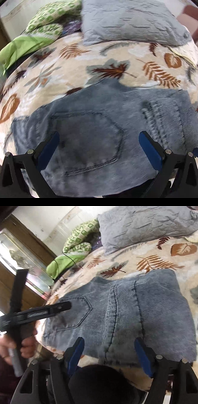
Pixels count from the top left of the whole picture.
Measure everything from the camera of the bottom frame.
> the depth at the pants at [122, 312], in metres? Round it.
Approximately 0.18 m.
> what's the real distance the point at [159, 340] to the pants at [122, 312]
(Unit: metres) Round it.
Approximately 0.09 m.
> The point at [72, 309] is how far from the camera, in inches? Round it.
Approximately 11 in.
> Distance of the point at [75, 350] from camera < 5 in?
Yes.
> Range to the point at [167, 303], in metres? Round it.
Approximately 0.12 m.
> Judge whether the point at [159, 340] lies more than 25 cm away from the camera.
No.
